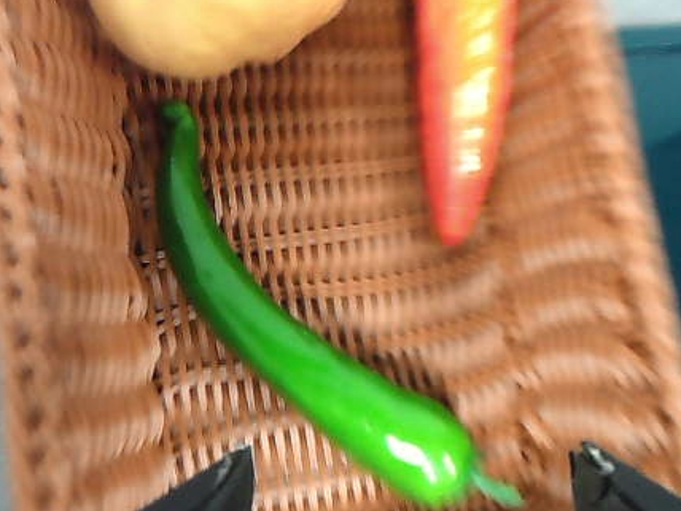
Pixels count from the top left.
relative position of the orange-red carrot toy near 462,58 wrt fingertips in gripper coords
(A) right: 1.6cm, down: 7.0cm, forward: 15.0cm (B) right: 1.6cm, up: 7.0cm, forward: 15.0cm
(B)
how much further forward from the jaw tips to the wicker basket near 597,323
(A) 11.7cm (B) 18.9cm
(A)
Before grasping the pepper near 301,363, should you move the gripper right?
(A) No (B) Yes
(A)
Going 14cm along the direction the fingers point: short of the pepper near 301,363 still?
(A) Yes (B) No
(B)
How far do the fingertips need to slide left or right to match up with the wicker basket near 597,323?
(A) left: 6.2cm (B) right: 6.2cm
(B)
